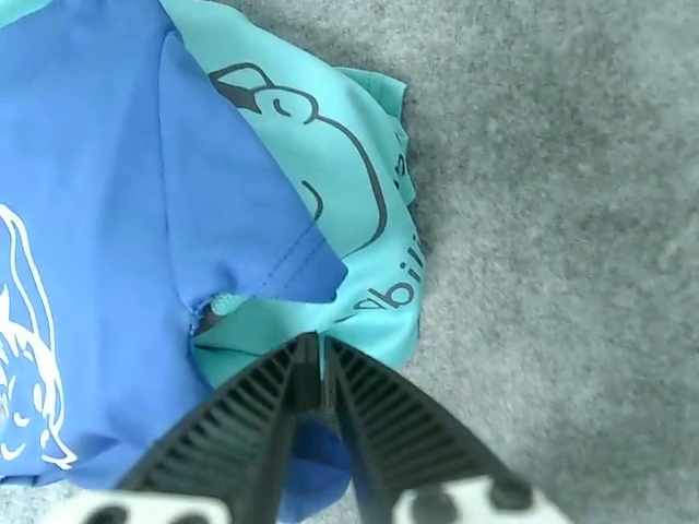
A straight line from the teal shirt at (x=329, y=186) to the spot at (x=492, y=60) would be 11.9 cm long.
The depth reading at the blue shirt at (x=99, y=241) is 15.1 cm.
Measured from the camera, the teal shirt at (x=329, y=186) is 17.3 cm away.
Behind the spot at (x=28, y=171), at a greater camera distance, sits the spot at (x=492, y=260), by 6.1 cm.
